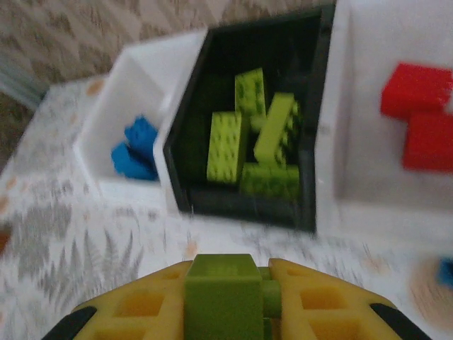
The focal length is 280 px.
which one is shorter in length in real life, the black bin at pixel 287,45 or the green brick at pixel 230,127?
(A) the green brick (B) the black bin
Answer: (A)
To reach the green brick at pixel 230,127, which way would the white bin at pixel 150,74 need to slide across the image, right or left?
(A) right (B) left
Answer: (A)
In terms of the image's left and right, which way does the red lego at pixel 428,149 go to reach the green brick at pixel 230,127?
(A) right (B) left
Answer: (B)
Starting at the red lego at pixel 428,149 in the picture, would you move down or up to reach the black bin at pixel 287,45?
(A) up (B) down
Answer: (A)
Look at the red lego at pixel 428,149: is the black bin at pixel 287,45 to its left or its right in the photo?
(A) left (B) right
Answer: (A)
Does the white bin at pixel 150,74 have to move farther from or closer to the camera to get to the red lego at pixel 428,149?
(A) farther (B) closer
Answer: (B)
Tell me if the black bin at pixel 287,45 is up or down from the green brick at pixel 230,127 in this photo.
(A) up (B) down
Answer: (A)
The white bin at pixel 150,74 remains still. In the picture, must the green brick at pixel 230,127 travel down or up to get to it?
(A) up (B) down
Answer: (A)
